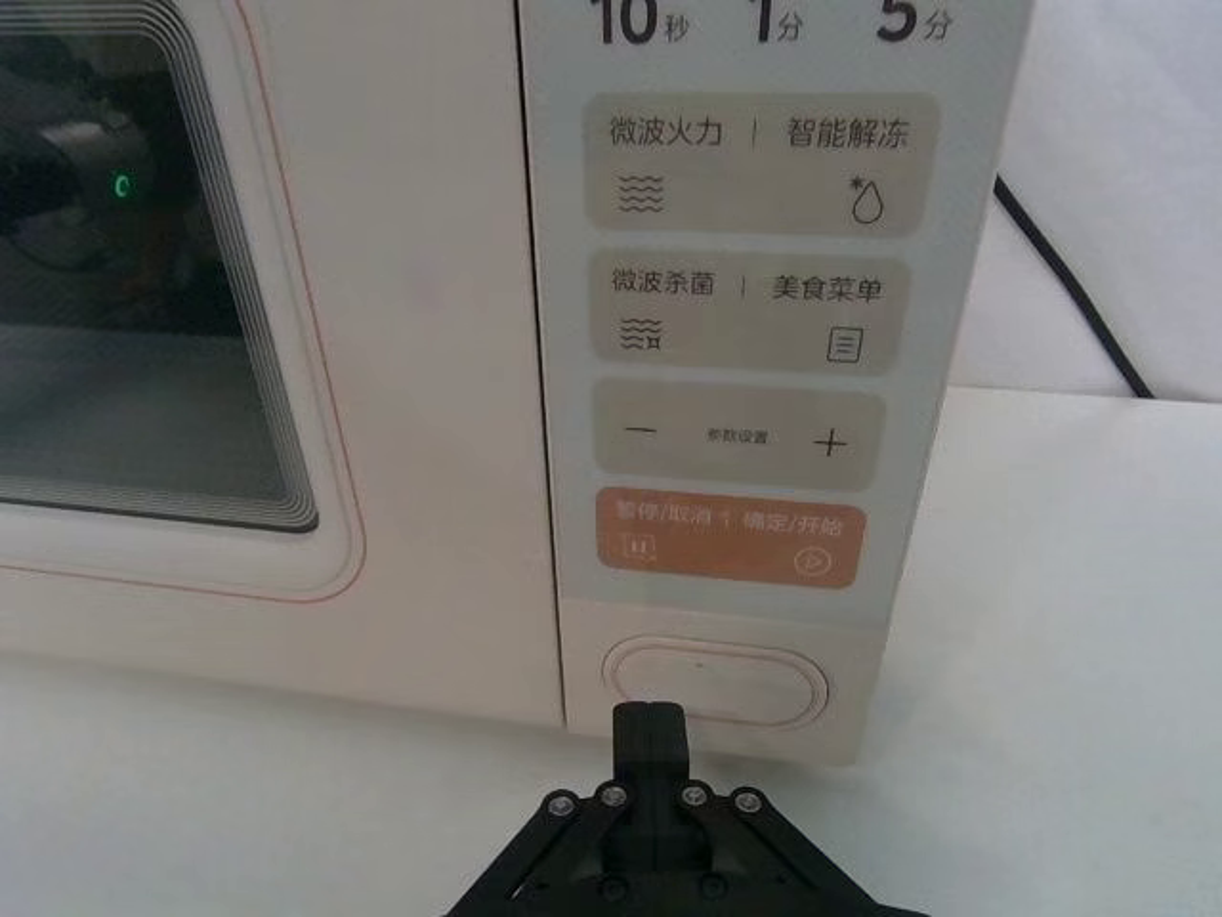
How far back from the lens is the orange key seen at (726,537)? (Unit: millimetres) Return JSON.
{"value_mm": 169}
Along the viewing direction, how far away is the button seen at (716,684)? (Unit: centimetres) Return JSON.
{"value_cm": 19.4}
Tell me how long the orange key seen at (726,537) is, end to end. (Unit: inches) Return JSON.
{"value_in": 2.3}
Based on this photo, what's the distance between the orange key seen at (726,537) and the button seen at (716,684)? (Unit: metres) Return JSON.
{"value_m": 0.047}
